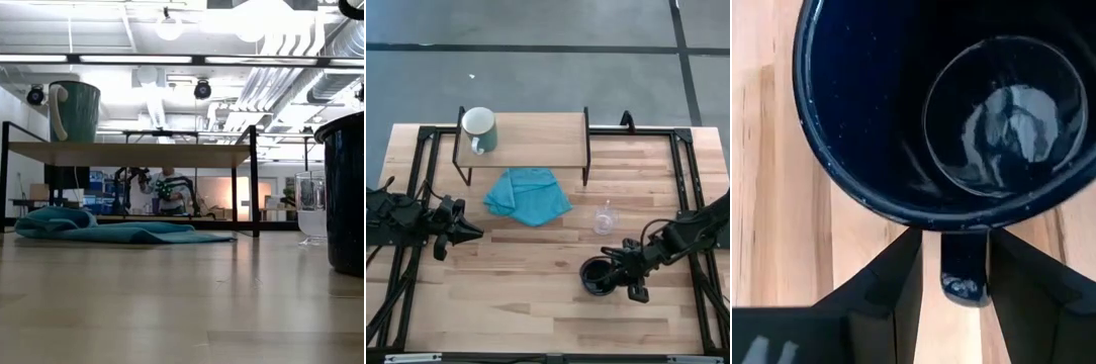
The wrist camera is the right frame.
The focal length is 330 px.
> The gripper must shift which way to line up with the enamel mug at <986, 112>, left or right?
right
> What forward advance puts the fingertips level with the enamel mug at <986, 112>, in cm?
5.7cm
